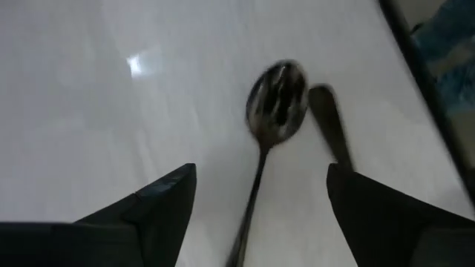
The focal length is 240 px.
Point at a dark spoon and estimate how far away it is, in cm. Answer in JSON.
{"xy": [322, 103], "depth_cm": 16.8}
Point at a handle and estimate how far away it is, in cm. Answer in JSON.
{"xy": [238, 251], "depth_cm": 15.5}
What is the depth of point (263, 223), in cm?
15.8
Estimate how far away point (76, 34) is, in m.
0.168
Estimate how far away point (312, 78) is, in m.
0.172
